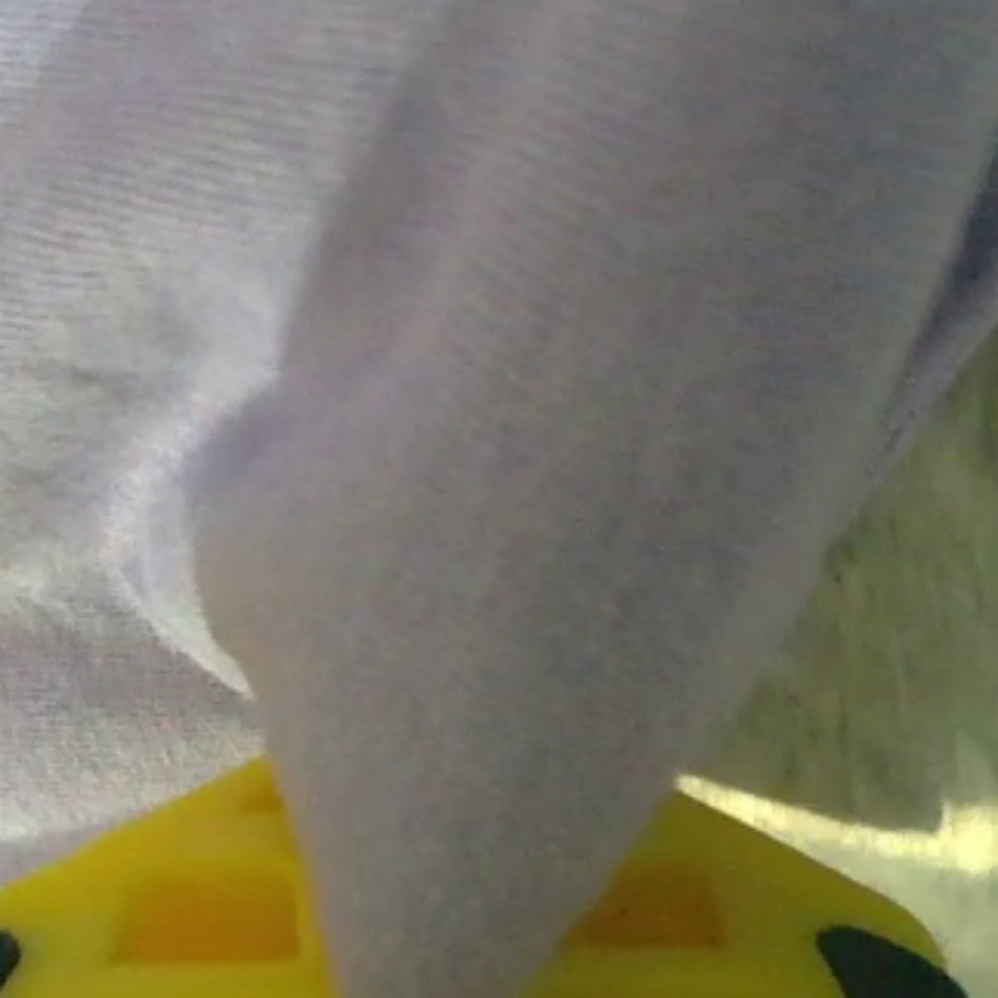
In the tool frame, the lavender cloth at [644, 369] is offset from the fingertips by 0.015 m right, 0.037 m up and 0.001 m forward.
